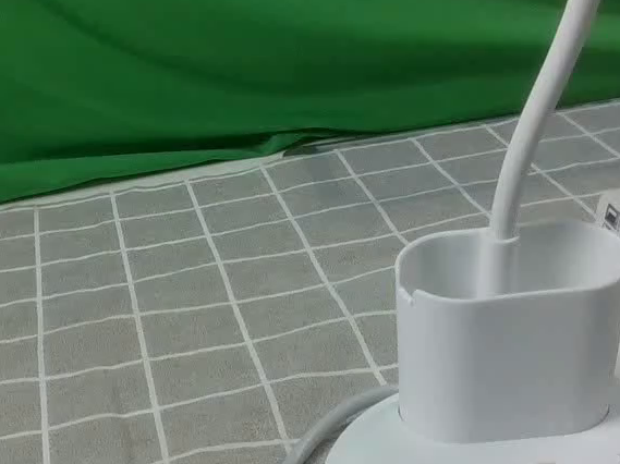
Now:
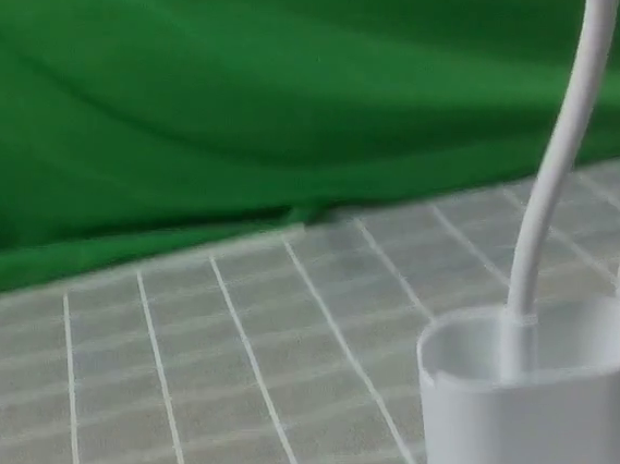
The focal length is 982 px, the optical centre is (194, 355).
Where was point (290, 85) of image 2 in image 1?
[276, 7]
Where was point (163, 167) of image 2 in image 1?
[143, 86]
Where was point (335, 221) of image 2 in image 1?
[314, 151]
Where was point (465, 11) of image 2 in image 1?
out of view
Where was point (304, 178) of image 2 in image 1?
[285, 105]
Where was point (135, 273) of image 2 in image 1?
[108, 194]
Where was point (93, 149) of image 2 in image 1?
[70, 64]
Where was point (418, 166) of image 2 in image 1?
[401, 99]
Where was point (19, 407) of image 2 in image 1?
out of view
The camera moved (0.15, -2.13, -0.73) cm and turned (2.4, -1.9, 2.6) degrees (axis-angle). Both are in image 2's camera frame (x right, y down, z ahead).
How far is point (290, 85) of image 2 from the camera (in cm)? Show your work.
Same point in image 1: (276, 7)
Lens distortion: small
Without the rotation = (276, 7) rotated by (-2.4, 1.9, -2.6) degrees = (293, 48)
Shift in y = 48 - 85 = -37 px
Pixels from centre = 48 - 355 = -307 px
Depth = (focal length × move down - pixels from centre × move ahead) / shift = (982 × (-2.13) - (-307) × (-0.73)) / (-37) = (-2091.66 - 224.11) / (-37) = -2315.77 / (-37) = 62.6 cm
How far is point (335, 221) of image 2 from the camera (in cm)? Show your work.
Same point in image 1: (314, 151)
Lens distortion: small
Without the rotation = (314, 151) rotated by (-2.4, 1.9, -2.6) degrees = (338, 187)
Shift in y = 187 - 221 = -34 px
Pixels from centre = 187 - 355 = -168 px
Depth = (focal length × move down - pixels from centre × move ahead) / shift = (982 × (-2.13) - (-168) × (-0.73)) / (-34) = (-2091.66 - 122.64) / (-34) = -2214.3 / (-34) = 65.1 cm
